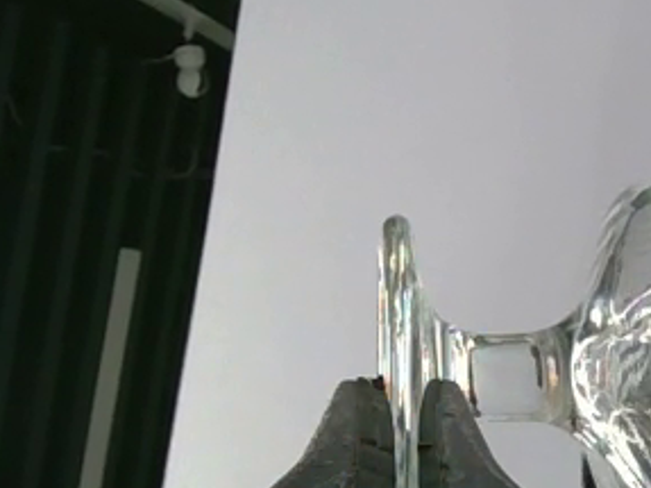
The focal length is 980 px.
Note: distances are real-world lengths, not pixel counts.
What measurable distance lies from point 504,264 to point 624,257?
63.6 cm

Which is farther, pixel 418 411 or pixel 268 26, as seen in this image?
pixel 268 26

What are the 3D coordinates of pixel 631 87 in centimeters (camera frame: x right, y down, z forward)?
(24.1, -12.3, 74.9)

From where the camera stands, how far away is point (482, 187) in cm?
79.8

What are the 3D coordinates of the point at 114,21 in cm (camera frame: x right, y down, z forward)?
(-47.9, -51.3, 234.2)

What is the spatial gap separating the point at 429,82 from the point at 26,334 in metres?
1.694

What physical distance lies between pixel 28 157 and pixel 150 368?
0.715 m

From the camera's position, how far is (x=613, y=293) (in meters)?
0.155

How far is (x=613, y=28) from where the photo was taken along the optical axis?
75.9 cm

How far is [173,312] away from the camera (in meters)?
2.735

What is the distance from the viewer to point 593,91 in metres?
0.763

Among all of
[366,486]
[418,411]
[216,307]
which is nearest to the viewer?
[366,486]

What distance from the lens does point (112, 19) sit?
233.4cm

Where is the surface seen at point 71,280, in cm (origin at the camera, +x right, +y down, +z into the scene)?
(-59.2, 8.7, 239.7)

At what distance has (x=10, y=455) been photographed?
231.4cm

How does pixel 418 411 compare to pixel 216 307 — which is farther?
pixel 216 307

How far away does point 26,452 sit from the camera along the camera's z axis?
7.732ft

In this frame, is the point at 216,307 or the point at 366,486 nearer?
the point at 366,486

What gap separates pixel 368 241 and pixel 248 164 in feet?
0.460

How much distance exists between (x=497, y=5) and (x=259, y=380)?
1.252ft

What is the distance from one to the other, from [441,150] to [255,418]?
28.6cm

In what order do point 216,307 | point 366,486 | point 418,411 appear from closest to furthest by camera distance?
point 366,486
point 418,411
point 216,307

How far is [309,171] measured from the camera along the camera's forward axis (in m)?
0.871
